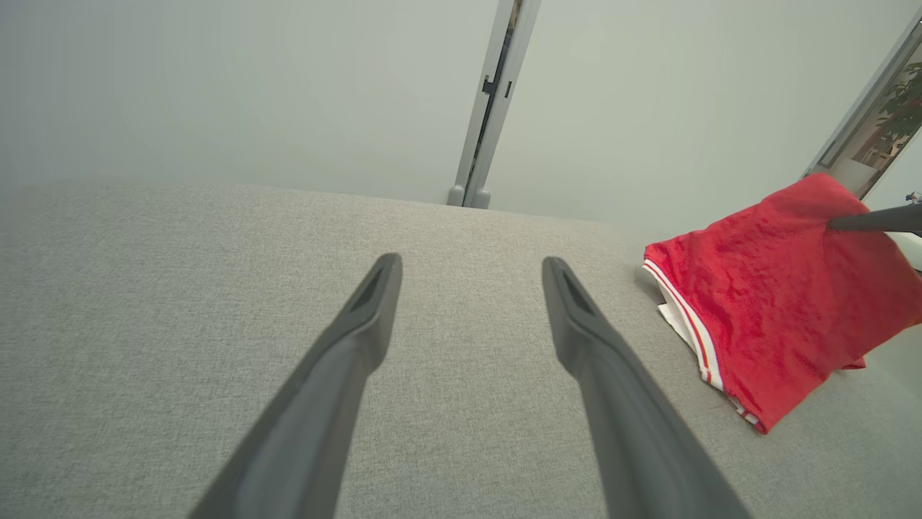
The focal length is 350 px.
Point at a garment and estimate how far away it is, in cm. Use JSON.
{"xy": [763, 316], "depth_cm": 34.4}
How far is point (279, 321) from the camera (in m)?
0.26
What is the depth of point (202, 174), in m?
0.72
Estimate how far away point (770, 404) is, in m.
0.30
